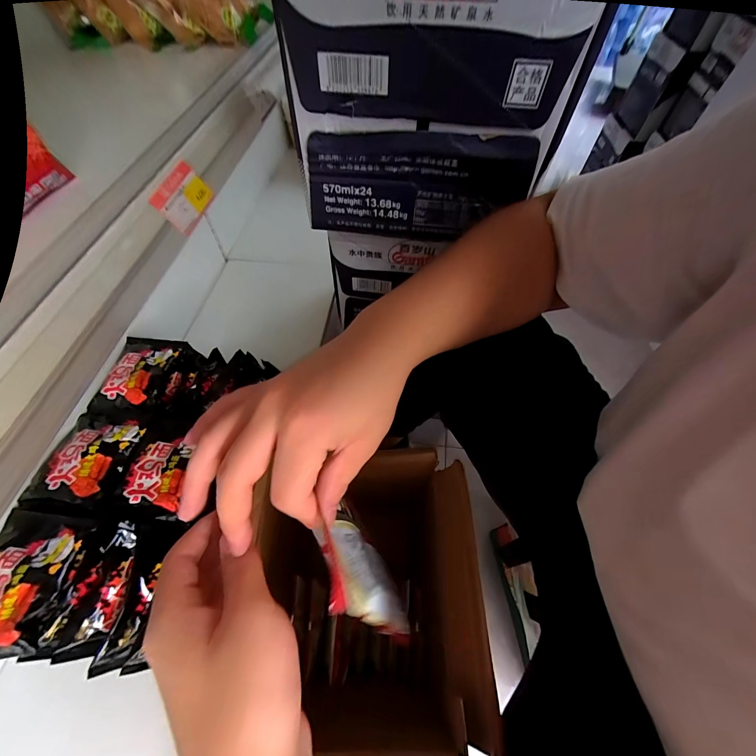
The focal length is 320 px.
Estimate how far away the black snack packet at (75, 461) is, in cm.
50.3
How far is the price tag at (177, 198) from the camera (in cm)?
29.6
